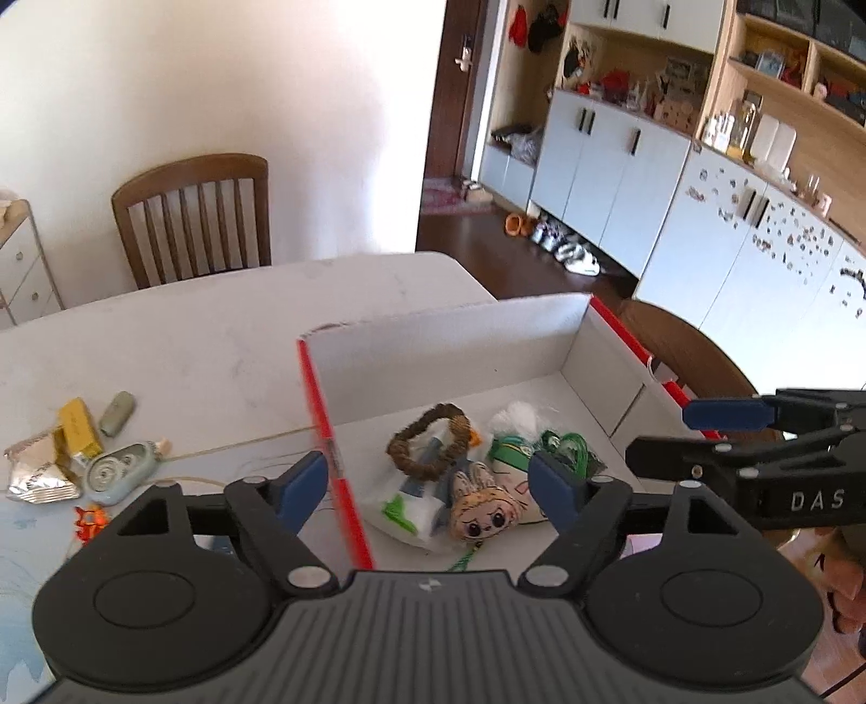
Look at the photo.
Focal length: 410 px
required jaw opening for the brown hair scrunchie seen at (458,424) ... 2.5 inches
the brown hair scrunchie seen at (458,424) distance from viewpoint ... 11.7 inches
